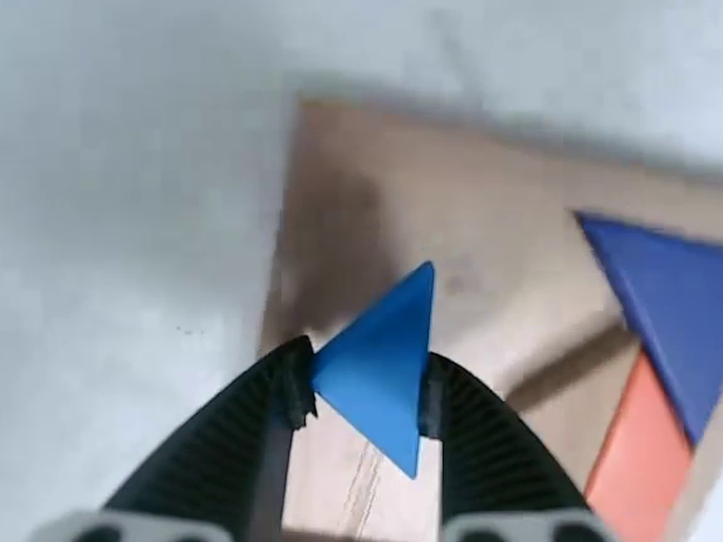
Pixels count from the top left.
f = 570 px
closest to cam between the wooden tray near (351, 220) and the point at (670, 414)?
wooden tray near (351, 220)

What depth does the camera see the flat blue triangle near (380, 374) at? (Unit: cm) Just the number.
11.0

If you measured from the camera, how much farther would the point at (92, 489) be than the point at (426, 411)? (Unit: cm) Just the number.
2.8

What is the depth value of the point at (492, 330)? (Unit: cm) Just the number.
13.3

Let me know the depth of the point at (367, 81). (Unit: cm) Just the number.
11.0

